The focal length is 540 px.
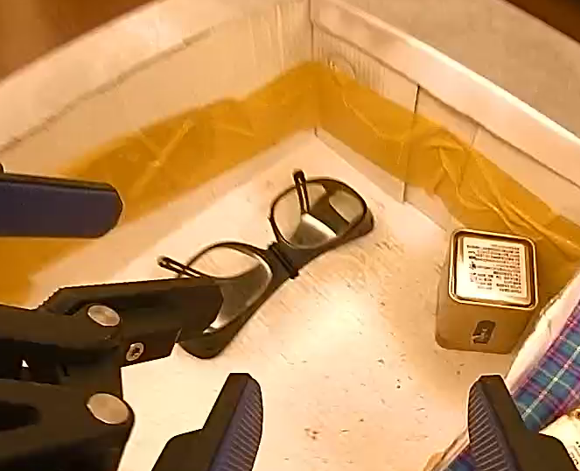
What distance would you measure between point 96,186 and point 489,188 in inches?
8.03

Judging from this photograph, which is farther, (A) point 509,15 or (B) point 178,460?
(A) point 509,15

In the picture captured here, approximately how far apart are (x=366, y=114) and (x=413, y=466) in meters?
0.21

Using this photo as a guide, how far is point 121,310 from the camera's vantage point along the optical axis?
0.12 m

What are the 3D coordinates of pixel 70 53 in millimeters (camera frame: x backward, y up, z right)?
(-511, 188, -235)

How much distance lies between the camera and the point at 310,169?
14.79 inches

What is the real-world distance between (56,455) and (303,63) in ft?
1.03

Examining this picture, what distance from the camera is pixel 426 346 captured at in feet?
0.97

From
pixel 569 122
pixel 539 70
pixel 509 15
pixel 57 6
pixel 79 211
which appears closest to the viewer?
pixel 79 211

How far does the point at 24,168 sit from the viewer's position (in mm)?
253

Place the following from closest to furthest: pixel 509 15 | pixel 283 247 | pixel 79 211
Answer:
pixel 79 211
pixel 283 247
pixel 509 15

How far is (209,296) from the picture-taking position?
0.15m

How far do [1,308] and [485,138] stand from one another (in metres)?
0.24

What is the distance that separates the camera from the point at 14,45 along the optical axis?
1461 mm

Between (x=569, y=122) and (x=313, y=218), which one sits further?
(x=569, y=122)

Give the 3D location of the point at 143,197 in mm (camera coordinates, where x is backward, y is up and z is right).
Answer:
(-323, 23, -91)

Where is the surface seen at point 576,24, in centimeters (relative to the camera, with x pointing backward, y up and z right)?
(-131.1, 62.3, 80.5)

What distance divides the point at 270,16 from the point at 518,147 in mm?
161

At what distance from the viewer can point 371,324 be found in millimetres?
306

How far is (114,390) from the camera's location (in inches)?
3.72

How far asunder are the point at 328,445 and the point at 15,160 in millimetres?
217

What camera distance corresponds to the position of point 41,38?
146.6cm

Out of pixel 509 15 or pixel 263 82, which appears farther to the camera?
pixel 509 15
